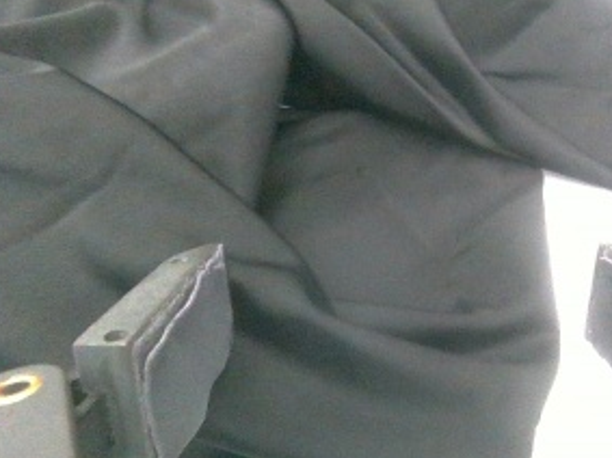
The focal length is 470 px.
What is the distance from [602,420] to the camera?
11.9 centimetres

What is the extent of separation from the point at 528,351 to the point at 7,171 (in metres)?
0.130

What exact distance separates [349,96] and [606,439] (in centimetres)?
12.9

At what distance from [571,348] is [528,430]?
0.028 metres

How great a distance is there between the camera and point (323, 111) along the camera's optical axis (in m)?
0.164

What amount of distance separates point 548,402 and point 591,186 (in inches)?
3.23

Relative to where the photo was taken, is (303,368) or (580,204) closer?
(303,368)

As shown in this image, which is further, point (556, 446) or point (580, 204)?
point (580, 204)

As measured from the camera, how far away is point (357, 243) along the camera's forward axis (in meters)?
0.133

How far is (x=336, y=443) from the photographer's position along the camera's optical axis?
9.9 centimetres

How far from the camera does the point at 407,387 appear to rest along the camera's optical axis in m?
0.103

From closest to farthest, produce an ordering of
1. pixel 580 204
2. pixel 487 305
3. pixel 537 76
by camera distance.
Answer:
1. pixel 487 305
2. pixel 580 204
3. pixel 537 76

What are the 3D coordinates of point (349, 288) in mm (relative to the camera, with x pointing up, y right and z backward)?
(-16, 12, -123)

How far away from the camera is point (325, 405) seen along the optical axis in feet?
0.332

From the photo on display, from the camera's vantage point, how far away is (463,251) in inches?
5.21

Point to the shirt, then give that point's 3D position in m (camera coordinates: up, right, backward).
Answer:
(370, 305), at (-0.020, 0.017, -0.119)

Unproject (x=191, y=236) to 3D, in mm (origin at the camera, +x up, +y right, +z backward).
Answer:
(-2, -25, -109)

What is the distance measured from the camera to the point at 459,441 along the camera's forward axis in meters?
0.100
